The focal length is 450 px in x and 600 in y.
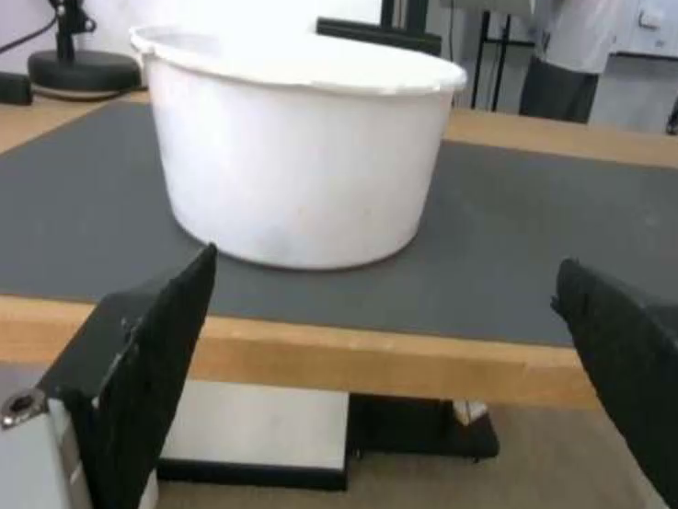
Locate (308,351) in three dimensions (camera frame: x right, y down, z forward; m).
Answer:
(-0.016, 0.039, 0.244)

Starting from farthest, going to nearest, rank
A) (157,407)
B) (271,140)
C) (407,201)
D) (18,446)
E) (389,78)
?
(389,78)
(407,201)
(271,140)
(157,407)
(18,446)

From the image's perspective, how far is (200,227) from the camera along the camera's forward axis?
0.978 ft

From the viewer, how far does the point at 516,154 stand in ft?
1.94

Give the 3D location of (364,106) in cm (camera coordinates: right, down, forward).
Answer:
(1.4, -6.0, 24.4)

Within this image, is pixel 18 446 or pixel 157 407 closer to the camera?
pixel 18 446

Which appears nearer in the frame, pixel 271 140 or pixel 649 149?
pixel 271 140

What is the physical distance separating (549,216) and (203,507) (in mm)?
979

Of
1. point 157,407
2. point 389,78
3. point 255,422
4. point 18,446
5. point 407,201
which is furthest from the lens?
point 255,422

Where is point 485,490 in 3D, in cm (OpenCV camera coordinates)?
(39.9, 48.1, 118.9)

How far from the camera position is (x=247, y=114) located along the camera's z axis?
9.63 inches

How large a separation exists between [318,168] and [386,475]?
1068mm

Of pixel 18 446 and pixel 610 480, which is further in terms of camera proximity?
pixel 610 480

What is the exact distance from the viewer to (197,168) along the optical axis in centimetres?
27.7

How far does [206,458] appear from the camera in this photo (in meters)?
1.12

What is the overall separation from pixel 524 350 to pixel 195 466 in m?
1.05

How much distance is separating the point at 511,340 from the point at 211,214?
19.2 centimetres

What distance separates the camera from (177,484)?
1.12m

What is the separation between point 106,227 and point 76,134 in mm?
200

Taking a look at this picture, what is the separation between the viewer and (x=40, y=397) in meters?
0.08

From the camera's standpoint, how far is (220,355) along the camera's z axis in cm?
24.4

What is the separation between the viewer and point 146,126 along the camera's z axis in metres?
0.52

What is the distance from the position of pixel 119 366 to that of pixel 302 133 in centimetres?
17.6
